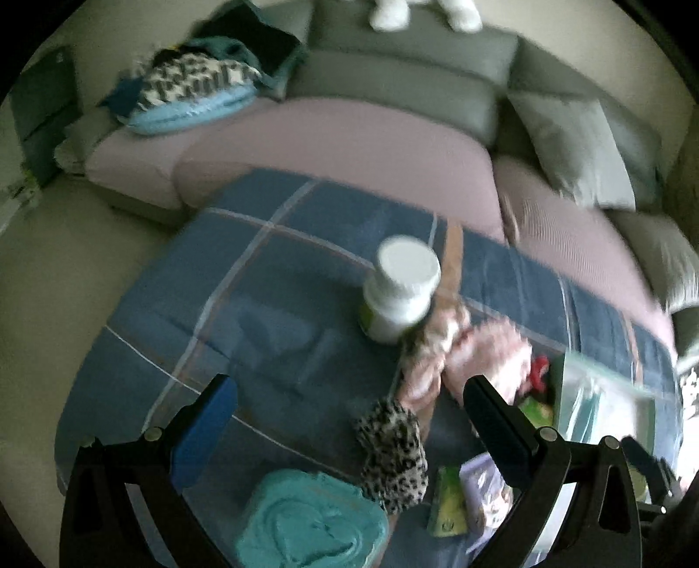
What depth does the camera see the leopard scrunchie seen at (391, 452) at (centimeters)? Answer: about 16.9 cm
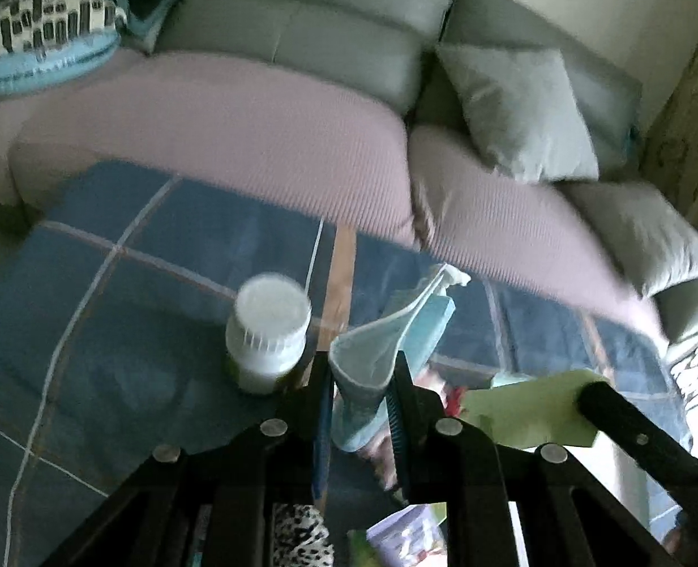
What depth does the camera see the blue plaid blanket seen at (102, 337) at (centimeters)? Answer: about 23.4 cm
